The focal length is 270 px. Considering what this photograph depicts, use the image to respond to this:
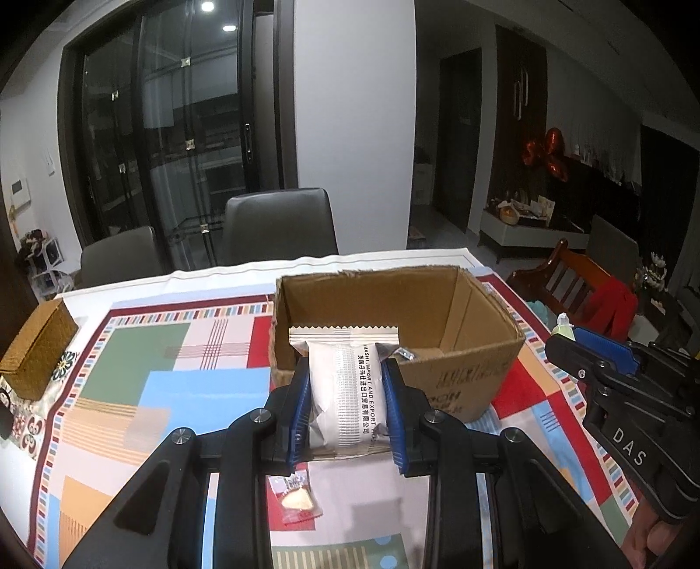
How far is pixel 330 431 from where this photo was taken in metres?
0.084

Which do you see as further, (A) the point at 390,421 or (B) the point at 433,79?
(B) the point at 433,79

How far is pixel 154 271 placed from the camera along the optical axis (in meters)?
0.678

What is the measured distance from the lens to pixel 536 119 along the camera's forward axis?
64.83 inches

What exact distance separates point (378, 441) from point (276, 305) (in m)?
0.198

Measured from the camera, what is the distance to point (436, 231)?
2.725 meters

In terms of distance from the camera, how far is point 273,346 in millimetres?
208

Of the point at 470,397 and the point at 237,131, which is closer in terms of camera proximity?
the point at 470,397

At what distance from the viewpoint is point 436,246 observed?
7.874 feet

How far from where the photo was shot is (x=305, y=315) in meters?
0.335

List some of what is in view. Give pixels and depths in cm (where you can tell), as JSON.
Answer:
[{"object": "cake packet", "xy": [296, 499], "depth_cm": 22.0}, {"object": "woven box", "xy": [37, 350]}, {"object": "biscuit packet", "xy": [346, 394], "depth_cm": 9.3}, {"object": "table", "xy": [184, 385], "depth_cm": 34.2}]

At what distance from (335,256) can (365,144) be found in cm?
82.5

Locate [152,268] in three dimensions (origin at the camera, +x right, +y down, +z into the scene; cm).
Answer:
(-60.5, -8.9, 67.5)

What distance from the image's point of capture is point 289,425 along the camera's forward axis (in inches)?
2.82

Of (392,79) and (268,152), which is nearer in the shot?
(392,79)

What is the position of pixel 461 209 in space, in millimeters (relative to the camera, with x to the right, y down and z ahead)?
(1302, -999, 2741)

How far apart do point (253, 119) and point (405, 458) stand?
146.4 cm

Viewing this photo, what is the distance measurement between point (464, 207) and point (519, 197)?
2.239 feet
